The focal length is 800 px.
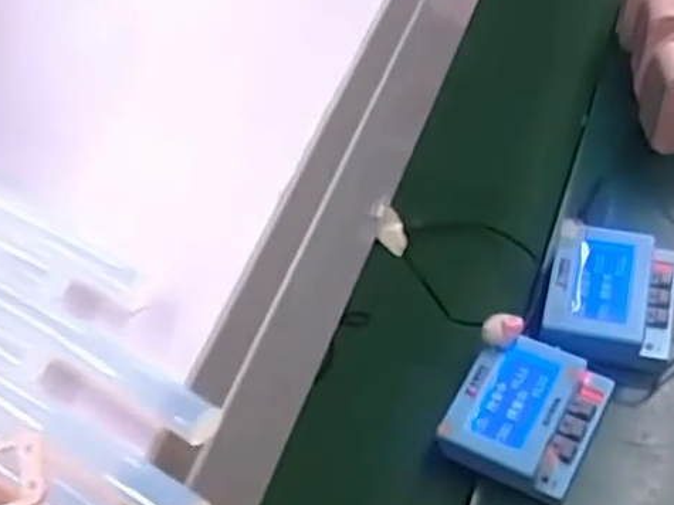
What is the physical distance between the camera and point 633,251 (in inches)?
24.07

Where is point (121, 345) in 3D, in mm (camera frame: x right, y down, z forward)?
(-39, 18, 151)

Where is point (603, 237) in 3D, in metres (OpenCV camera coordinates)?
(0.214, -0.011, 0.620)

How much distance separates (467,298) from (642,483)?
0.925 feet

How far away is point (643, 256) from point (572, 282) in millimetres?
62

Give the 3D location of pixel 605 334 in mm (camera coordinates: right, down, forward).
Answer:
(202, 62, 578)

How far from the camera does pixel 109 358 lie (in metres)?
0.150

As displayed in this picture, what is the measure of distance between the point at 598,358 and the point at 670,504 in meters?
0.117

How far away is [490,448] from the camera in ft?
1.790

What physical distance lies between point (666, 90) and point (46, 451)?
2.096 ft

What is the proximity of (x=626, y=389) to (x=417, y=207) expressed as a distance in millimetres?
246

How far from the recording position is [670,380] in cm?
59.4

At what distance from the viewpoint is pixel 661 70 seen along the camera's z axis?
66.3cm

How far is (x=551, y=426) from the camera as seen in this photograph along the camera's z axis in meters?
0.540

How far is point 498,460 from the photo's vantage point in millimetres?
543

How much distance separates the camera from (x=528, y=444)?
53.9 cm

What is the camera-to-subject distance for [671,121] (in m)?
0.680
